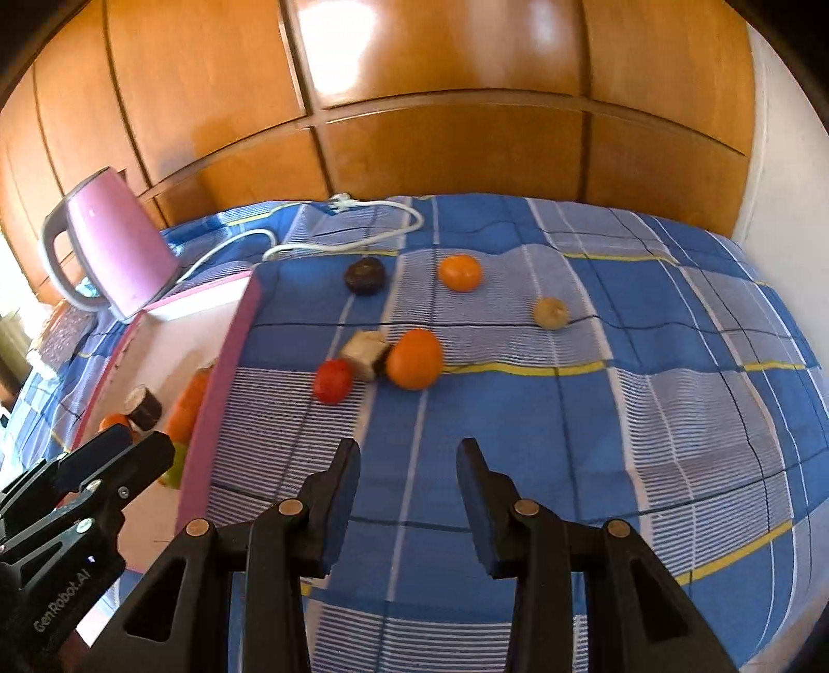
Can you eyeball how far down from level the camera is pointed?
43 degrees
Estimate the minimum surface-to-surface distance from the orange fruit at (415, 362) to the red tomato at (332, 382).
0.026 m
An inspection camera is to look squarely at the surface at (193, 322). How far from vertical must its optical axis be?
5 degrees
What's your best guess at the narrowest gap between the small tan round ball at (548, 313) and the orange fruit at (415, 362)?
0.084 m
